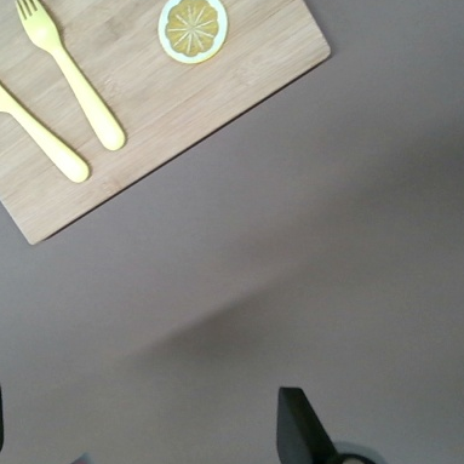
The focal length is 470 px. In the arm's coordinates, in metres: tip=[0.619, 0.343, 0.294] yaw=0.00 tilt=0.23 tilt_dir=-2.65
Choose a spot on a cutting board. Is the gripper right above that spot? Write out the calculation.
Cutting board: pixel (167, 103)
Spot straight below the gripper: (221, 221)
Gap right in the image: about -0.048 m
Gap up in the image: about 0.109 m
Image right, in the arm's axes = (cos(yaw), sin(yaw)) = (cos(0.00), sin(0.00)) = (1.000, 0.000)
Image up, in the arm's axes = (-sin(yaw), cos(yaw)) = (0.000, 1.000)
Move = gap right * image right + gap up * image up = -0.048 * (1.000, 0.000) + 0.109 * (0.000, 1.000) = (-0.048, 0.109) m
New position = tip + move = (0.619, 0.343) + (-0.048, 0.109) = (0.571, 0.452) m
Distance to move = sqrt((-0.048)^2 + 0.109^2) = 0.119 m
Lined up (within 0.02 m)? 0.119 >= 0.02, so no
